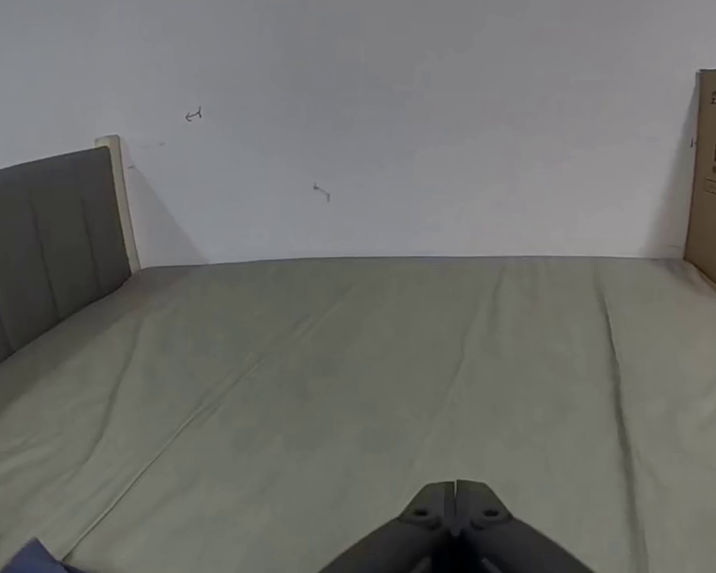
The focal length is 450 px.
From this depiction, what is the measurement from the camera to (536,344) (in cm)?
60.8

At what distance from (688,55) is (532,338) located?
0.832 metres

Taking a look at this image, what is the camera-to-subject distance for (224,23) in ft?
3.204

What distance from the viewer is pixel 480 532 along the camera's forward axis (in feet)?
0.262

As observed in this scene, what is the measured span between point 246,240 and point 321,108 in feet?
1.270

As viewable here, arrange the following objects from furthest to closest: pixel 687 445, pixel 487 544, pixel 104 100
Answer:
1. pixel 104 100
2. pixel 687 445
3. pixel 487 544

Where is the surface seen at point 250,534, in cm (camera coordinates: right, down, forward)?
(-10.2, 21.1, 34.9)

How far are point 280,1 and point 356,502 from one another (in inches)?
41.31

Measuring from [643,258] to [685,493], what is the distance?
79.2cm

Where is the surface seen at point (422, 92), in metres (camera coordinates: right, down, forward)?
(0.131, -0.440, 0.955)

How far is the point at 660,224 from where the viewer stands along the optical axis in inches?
36.83

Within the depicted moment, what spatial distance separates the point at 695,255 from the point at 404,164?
2.456 ft

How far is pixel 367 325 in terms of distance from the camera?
726mm

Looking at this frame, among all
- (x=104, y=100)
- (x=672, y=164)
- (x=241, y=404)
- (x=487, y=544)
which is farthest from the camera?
(x=104, y=100)

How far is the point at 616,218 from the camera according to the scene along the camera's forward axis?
0.957m

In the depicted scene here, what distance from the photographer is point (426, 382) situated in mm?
550

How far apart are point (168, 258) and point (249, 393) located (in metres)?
0.806

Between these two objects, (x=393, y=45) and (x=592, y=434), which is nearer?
(x=592, y=434)

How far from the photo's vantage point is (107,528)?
0.357m

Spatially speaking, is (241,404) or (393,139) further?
(393,139)

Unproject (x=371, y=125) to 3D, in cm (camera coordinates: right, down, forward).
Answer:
(2.0, -37.2, 100.3)

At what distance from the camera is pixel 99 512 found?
377 millimetres

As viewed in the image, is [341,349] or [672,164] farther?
[672,164]
